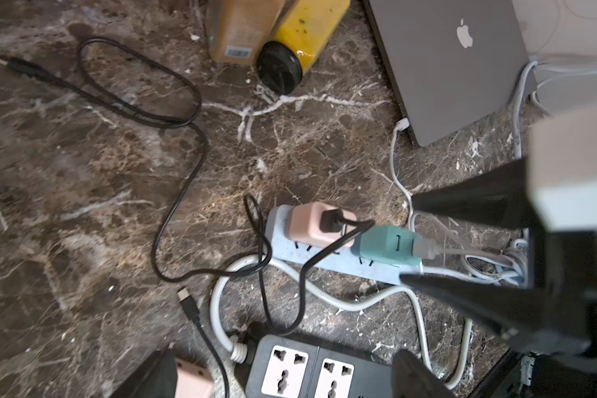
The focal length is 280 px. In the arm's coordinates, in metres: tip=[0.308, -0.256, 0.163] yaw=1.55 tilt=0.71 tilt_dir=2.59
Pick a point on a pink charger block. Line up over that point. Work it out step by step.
Pink charger block: pixel (304, 232)
Going straight down, the gripper lands at: (211, 297)
Offset right in the picture: about 0.055 m
Offset up in the picture: about 0.048 m
Picture right, in the arm's axes = (cos(yaw), sin(yaw)) = (cos(1.55), sin(1.55)) = (0.021, 1.000)
Picture up, in the arm's axes = (-sin(yaw), cos(yaw)) = (-1.000, 0.021)
Move = offset right * picture right + offset up * picture up = 0.055 * (0.021, 1.000) + 0.048 * (-1.000, 0.021) = (-0.047, 0.056) m
New position = tip + move = (0.308, -0.256) + (-0.047, 0.056) = (0.261, -0.200) m
Length of the move = sqrt((-0.047)^2 + 0.056^2) = 0.073 m
Already lined up (within 0.02 m)? 0.073 >= 0.02, so no
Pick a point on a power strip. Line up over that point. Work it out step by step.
Power strip: pixel (298, 375)
Going straight down, the gripper lands at: (211, 297)
Offset right in the picture: about 0.069 m
Offset up in the picture: about -0.061 m
Picture right, in the arm's axes = (cos(yaw), sin(yaw)) = (cos(1.55), sin(1.55)) = (0.021, 1.000)
Picture up, in the arm's axes = (-sin(yaw), cos(yaw)) = (-1.000, 0.021)
Move = offset right * picture right + offset up * picture up = 0.069 * (0.021, 1.000) + (-0.061) * (-1.000, 0.021) = (0.062, 0.068) m
New position = tip + move = (0.308, -0.256) + (0.062, 0.068) = (0.370, -0.188) m
Length of the move = sqrt(0.062^2 + 0.068^2) = 0.092 m
Already lined up (within 0.02 m)? 0.092 >= 0.02, so no
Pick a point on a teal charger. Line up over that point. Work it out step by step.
Teal charger: pixel (386, 242)
Going straight down, the gripper lands at: (211, 297)
Offset right in the picture: about 0.125 m
Offset up in the picture: about 0.041 m
Picture right, in the arm's axes = (cos(yaw), sin(yaw)) = (cos(1.55), sin(1.55)) = (0.021, 1.000)
Picture up, in the arm's axes = (-sin(yaw), cos(yaw)) = (-1.000, 0.021)
Move = offset right * picture right + offset up * picture up = 0.125 * (0.021, 1.000) + 0.041 * (-1.000, 0.021) = (-0.038, 0.126) m
New position = tip + move = (0.308, -0.256) + (-0.038, 0.126) = (0.270, -0.130) m
Length of the move = sqrt((-0.038)^2 + 0.126^2) = 0.132 m
Already lined up (within 0.02 m)? 0.132 >= 0.02, so no
